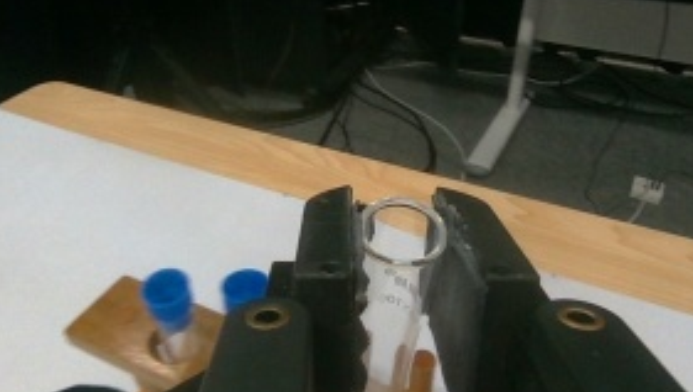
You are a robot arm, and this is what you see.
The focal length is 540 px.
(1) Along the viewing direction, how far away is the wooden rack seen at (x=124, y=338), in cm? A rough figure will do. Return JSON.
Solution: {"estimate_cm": 21}
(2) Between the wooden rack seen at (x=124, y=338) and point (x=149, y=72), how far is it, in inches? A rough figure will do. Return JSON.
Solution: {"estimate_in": 59}
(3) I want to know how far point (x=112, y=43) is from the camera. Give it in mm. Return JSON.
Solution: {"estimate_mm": 1503}
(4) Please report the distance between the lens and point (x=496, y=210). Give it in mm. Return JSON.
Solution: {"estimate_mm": 422}
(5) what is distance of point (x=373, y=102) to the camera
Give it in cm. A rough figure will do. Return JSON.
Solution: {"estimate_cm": 182}
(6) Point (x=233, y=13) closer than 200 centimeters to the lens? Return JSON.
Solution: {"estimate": true}
